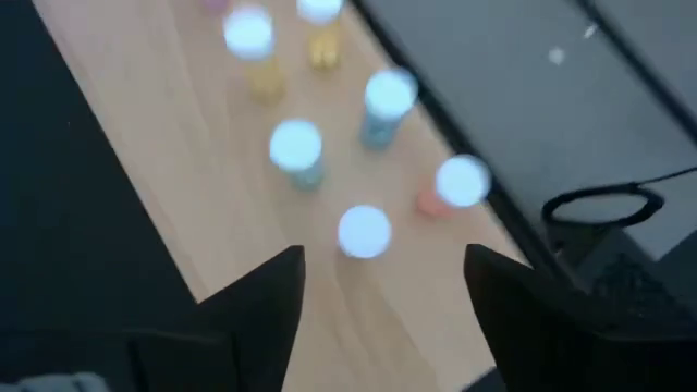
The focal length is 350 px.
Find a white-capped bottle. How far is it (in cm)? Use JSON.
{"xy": [365, 231], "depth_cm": 17.6}
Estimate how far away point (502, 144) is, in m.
1.213
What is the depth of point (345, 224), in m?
0.176
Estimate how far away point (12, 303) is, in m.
0.258
